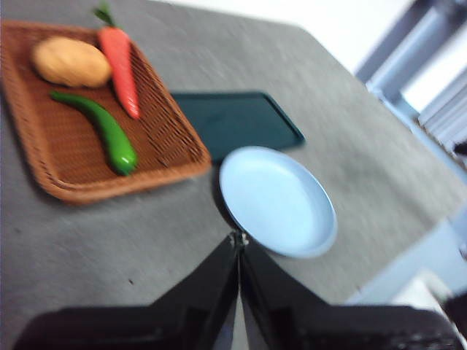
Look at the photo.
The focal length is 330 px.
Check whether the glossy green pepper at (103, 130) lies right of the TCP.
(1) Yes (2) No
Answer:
(2)
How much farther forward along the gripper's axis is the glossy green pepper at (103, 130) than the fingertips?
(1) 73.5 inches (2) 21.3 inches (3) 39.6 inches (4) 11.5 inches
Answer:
(4)
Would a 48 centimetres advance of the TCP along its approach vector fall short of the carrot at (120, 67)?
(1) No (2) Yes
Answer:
(1)
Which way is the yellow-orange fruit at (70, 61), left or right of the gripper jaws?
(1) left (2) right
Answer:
(1)
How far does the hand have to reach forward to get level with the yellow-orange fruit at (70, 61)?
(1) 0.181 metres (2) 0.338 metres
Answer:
(2)
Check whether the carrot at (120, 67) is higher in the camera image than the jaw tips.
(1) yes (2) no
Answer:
(1)
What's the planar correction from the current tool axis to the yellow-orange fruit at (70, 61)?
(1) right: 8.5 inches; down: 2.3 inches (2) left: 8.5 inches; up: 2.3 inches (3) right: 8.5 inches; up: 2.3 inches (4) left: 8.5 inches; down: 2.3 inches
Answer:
(2)
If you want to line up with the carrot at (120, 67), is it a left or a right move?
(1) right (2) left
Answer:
(2)
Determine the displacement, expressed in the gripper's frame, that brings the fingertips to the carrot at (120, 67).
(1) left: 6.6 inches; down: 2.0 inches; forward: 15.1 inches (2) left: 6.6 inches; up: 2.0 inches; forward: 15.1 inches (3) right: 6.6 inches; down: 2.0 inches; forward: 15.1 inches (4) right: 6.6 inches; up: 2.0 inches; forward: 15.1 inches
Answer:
(2)
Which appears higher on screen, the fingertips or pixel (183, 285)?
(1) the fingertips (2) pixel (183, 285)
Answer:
(1)
